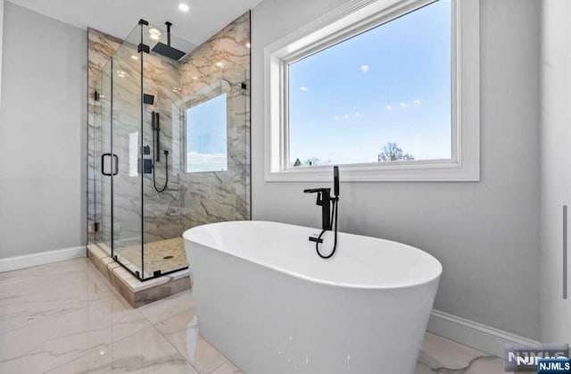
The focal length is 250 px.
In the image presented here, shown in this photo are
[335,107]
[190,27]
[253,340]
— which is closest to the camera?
[253,340]

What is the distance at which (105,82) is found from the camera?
2869 millimetres

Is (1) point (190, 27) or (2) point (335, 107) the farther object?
(1) point (190, 27)

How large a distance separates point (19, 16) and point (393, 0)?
3.63 m

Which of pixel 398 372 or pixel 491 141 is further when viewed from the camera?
pixel 491 141

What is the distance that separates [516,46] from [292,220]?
1.75 meters

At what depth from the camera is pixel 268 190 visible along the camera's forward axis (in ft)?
7.82

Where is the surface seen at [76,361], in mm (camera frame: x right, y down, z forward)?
(-1086, 903, 1288)

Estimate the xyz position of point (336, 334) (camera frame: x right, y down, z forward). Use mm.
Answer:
(180, 518, 873)

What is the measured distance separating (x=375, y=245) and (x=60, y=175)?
11.2 feet

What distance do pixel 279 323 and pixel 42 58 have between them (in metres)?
3.68

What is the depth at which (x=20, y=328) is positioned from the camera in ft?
5.14

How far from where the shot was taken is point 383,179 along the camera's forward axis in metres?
1.65

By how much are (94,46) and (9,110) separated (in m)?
1.14

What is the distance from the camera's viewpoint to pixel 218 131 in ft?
9.48

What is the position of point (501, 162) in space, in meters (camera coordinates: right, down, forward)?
(1.10, -0.12, 1.27)

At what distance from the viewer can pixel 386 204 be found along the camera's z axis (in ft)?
5.40

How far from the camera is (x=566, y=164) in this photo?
775mm

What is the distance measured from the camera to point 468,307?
1.38 metres

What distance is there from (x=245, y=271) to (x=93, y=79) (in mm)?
3329

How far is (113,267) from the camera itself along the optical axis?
2.23 m

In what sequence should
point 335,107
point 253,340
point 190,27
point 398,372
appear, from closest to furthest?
1. point 398,372
2. point 253,340
3. point 335,107
4. point 190,27
